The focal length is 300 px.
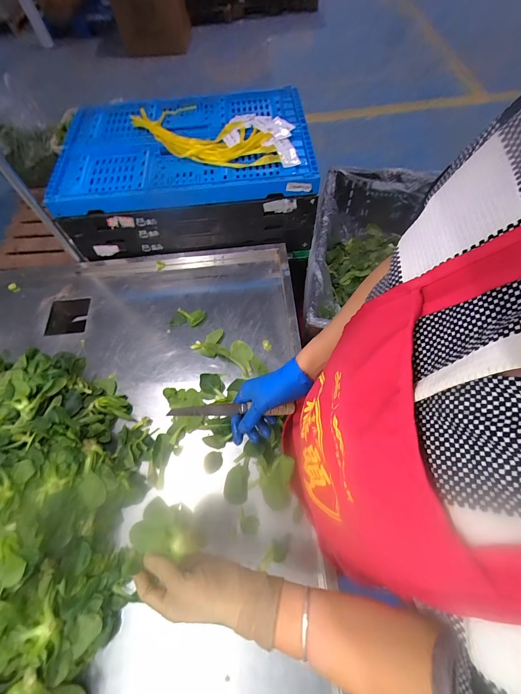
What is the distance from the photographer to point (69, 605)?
1.326 feet

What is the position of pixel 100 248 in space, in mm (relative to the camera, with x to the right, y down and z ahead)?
(-377, -234, 698)

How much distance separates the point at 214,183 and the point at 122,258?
301 mm

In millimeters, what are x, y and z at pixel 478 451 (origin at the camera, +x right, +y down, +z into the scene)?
(116, 56, 157)

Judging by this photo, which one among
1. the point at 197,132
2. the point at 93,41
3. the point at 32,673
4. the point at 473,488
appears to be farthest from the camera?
the point at 93,41

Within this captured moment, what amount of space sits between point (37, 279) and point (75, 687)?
0.76 meters

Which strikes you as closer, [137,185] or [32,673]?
[32,673]

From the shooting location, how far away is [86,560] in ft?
1.43

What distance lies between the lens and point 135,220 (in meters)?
0.65

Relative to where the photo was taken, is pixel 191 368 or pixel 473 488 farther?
pixel 191 368

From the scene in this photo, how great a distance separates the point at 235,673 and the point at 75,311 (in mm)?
790

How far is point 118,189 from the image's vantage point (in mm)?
620

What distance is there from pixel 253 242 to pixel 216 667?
2.547 feet

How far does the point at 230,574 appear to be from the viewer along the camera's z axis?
0.36m

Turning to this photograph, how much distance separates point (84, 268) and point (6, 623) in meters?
0.66

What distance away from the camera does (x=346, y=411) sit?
9.90 inches

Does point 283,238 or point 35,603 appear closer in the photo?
point 35,603

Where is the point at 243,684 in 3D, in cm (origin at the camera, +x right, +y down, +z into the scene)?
(-2.4, 47.9, 41.9)

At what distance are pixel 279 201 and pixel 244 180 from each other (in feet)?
0.27

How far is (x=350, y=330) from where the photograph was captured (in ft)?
0.98

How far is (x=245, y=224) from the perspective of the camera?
677mm

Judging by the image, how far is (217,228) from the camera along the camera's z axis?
0.68 meters

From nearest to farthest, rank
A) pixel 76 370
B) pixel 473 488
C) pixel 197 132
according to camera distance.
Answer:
pixel 473 488, pixel 76 370, pixel 197 132
